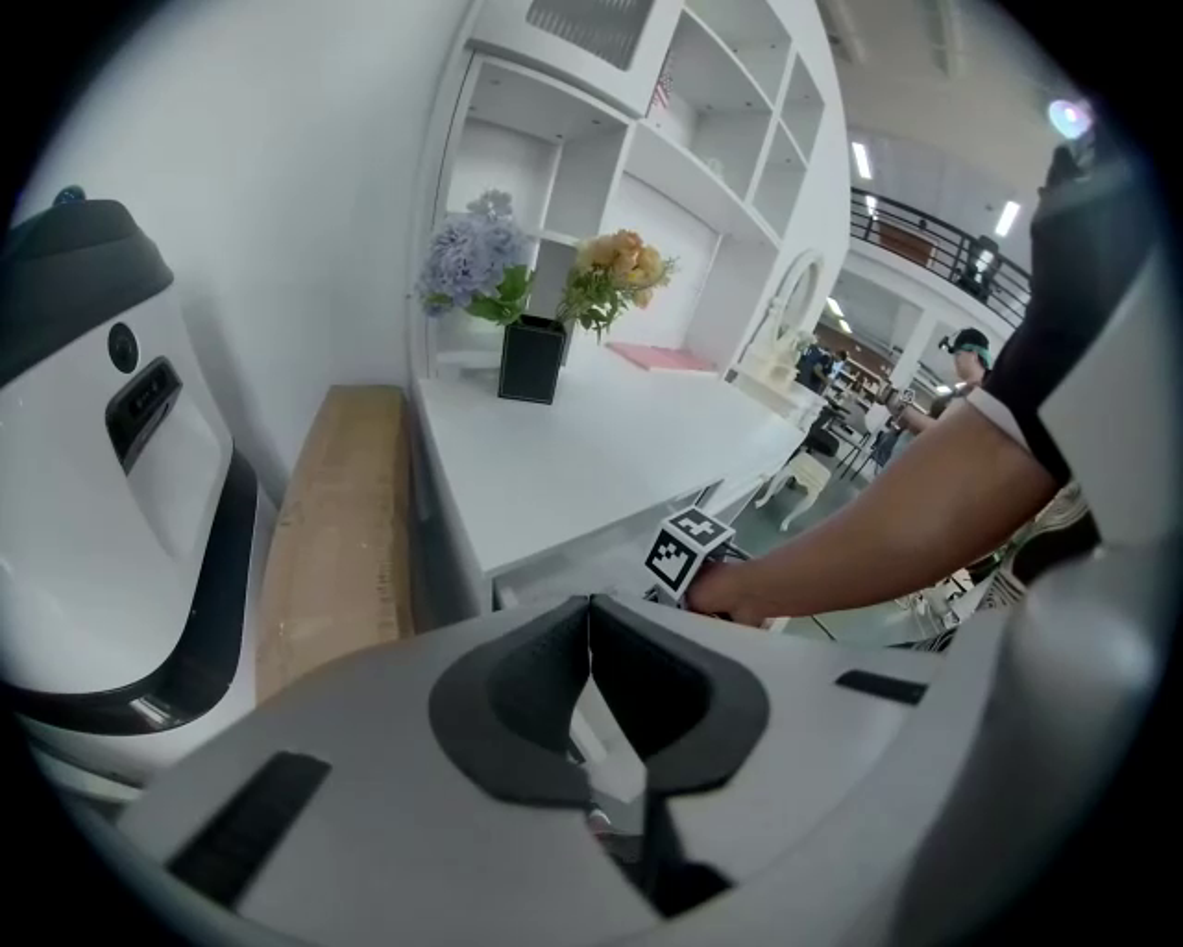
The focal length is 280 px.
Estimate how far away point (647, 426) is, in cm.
48.4
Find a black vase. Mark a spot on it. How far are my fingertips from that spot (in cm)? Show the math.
Where the fingertips would meet: at (608, 595), depth ≈ 11.0 cm
Black vase: at (531, 356), depth ≈ 38.7 cm
Forward = object depth - fingertip depth = 38.7 - 11.0 = 27.7 cm
Right of the fingertips ≈ -9.2 cm
Down from the fingertips ≈ -21.6 cm
Distance = sqrt(forward^2 + right^2 + down^2) = sqrt(27.7^2 + (-9.2)^2 + (-21.6)^2) = 36.3 cm
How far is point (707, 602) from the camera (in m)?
0.274
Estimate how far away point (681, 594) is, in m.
0.281
